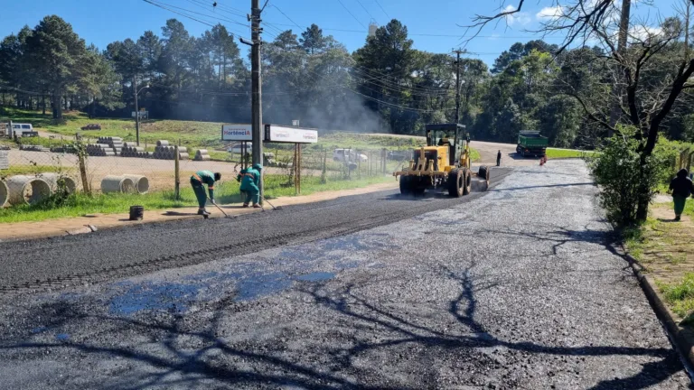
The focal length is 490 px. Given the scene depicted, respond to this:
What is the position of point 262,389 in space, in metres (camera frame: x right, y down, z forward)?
(-0.66, 1.52, 3.83)

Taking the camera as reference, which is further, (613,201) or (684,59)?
(613,201)

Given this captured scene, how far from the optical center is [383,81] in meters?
79.1

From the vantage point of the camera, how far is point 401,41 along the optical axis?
3027 inches

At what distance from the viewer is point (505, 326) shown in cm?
533

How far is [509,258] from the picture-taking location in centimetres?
853

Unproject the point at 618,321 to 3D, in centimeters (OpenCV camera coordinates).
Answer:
(314, 147, 566)

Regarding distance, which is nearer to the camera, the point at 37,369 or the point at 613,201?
the point at 37,369

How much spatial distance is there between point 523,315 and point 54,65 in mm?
84432

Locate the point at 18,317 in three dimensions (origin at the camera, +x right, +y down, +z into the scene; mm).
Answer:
(-3561, 1327, 5297)

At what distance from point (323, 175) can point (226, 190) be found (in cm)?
647

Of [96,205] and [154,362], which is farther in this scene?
[96,205]

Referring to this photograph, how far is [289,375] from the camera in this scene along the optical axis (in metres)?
4.07

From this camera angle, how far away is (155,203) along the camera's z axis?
45.9 feet

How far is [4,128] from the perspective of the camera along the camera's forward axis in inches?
1984

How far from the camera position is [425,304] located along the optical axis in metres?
5.98

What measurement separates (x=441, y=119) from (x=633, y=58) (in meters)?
67.0

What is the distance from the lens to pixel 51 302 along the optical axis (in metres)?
5.79

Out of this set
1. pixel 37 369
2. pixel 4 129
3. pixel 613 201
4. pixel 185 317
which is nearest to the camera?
pixel 37 369

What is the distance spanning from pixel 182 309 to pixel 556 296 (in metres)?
4.73

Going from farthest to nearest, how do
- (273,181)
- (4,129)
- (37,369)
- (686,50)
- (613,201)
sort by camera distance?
(4,129) > (273,181) > (613,201) > (686,50) > (37,369)

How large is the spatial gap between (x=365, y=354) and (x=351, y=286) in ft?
7.21

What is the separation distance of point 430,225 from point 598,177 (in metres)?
4.02
